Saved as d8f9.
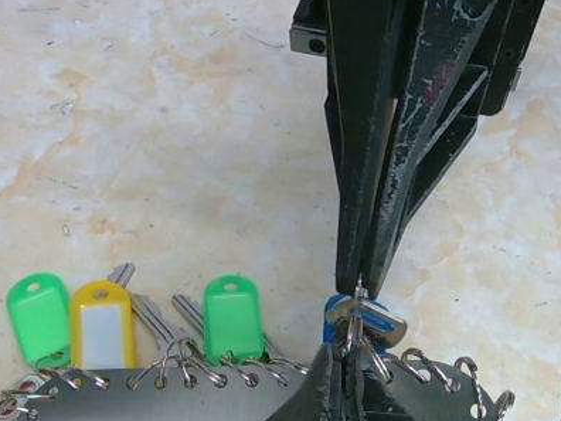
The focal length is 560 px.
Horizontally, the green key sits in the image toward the left.
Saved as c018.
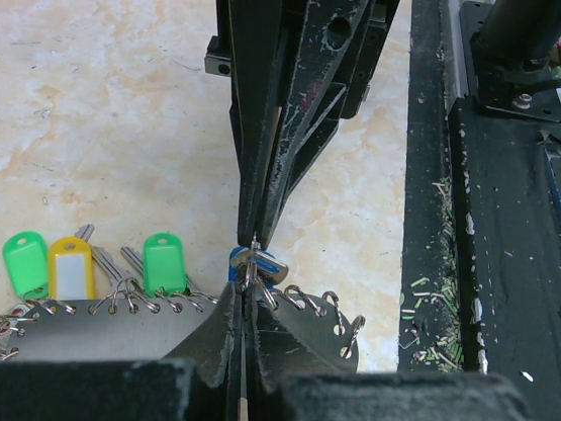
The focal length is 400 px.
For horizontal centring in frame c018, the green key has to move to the right.
